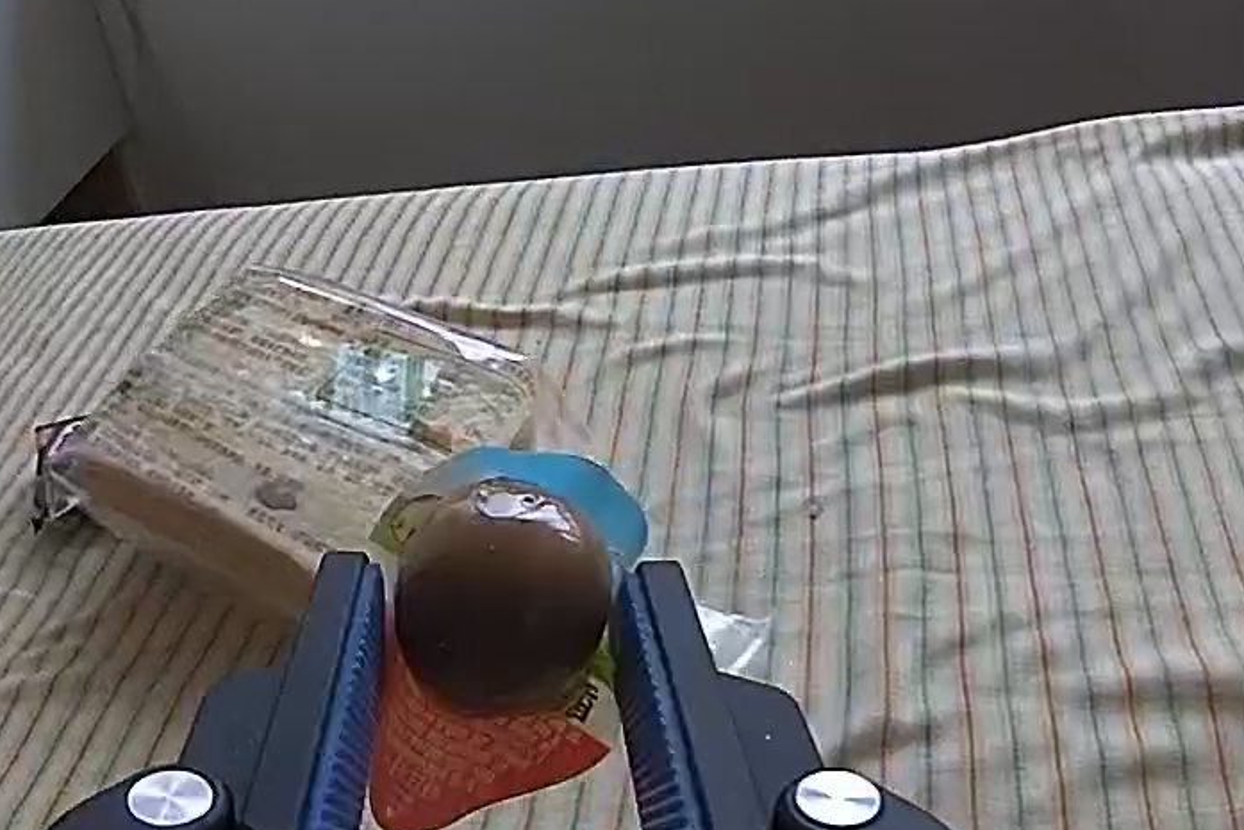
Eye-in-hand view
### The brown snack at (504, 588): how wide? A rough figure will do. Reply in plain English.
The brown snack at (504, 588) is roughly 2 cm across.

